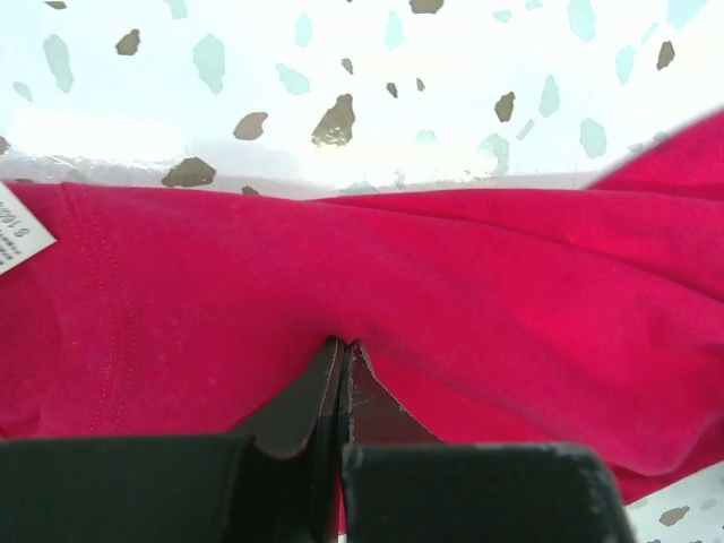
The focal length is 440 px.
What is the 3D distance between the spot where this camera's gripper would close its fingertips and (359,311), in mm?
20

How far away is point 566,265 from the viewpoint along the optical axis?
0.188 metres

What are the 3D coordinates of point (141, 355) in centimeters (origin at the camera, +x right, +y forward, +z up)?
(-7.8, 15.1, -2.8)

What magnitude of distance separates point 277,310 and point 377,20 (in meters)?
0.116

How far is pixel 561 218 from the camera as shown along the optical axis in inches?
7.42

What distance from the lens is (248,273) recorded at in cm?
15.1

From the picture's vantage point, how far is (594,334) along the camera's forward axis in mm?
195

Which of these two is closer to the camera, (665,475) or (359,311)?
(359,311)

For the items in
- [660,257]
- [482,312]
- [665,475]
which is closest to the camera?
[482,312]

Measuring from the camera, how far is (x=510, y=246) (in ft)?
0.596

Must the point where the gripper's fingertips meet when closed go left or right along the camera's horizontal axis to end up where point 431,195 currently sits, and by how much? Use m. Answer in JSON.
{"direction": "right", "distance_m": 0.034}

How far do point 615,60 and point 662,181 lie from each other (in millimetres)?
60

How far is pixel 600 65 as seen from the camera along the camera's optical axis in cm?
19.2

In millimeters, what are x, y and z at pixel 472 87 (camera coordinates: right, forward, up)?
(43, 182, 78)

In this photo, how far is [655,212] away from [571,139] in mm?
51

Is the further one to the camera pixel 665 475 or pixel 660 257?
pixel 665 475

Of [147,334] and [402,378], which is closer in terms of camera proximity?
[147,334]

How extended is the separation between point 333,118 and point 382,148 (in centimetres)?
2.3

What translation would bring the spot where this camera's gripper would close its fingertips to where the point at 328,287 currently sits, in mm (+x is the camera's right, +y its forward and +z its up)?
(-6, 10, 20)

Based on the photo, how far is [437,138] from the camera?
0.183 metres

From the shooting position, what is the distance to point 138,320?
5.86 inches

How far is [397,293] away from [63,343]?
0.117 meters

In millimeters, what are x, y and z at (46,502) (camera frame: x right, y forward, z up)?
(-23, 31, -16)

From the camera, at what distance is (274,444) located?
0.223 feet

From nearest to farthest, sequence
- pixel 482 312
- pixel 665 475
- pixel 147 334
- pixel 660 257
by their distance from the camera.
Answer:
pixel 147 334 → pixel 482 312 → pixel 660 257 → pixel 665 475

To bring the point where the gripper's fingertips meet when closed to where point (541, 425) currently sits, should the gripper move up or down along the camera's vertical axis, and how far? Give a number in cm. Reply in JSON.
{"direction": "down", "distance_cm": 4.3}
